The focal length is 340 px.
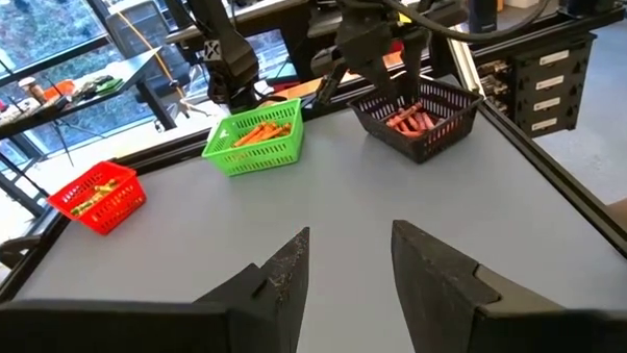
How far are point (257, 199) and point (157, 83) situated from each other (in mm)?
2169

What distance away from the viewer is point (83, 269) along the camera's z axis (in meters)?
0.486

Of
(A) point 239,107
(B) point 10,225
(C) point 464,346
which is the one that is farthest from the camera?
(B) point 10,225

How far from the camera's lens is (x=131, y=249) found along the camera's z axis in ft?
1.599

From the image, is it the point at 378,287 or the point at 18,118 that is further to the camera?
the point at 18,118

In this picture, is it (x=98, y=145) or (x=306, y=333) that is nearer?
(x=306, y=333)

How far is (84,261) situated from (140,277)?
13.4 centimetres

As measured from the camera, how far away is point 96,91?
1808 millimetres

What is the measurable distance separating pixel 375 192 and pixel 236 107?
0.319 metres

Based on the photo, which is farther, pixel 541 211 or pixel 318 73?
pixel 318 73

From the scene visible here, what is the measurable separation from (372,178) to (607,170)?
4.223ft

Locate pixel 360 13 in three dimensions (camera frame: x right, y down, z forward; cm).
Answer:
(4.9, -16.9, 34.7)

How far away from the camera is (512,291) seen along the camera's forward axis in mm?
61

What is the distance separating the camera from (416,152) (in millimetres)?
416

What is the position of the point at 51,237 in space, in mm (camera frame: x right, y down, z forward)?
(-453, 106, 573)

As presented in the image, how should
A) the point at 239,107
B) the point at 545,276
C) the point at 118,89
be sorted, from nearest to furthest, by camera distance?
the point at 545,276 < the point at 239,107 < the point at 118,89

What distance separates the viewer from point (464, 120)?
16.27 inches

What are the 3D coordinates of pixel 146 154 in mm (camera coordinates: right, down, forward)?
(-346, -45, 692)

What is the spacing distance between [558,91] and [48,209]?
10.740 ft

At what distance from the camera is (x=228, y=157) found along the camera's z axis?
522 millimetres

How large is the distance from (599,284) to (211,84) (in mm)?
565

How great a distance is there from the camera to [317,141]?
1.816 ft

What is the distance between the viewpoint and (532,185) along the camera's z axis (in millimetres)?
353
